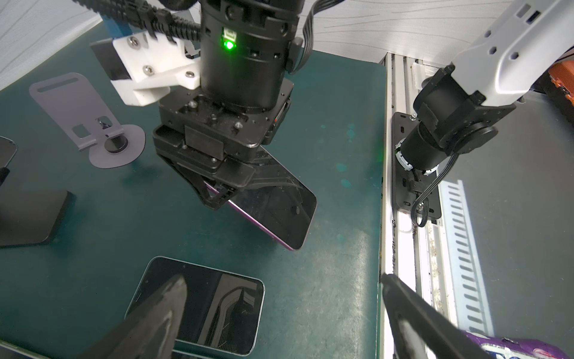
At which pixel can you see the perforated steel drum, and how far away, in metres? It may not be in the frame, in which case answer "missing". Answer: missing
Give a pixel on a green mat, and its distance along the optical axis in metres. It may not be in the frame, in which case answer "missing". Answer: (326, 130), 0.38m
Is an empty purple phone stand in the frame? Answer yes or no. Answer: yes
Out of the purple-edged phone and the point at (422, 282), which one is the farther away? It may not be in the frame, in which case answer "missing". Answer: the point at (422, 282)
